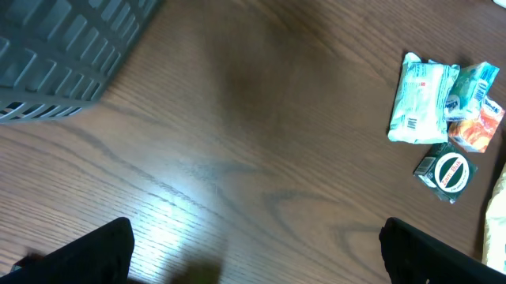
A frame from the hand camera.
Is less or more of the round logo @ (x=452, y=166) found on the photo's left half than on its right half?
Answer: less
Should a person facing the camera turn right to look at the orange packet @ (x=471, y=132)?
Answer: no
To drag the round logo toward the middle of the image, which side of it do you hold, left or right?
Answer: left
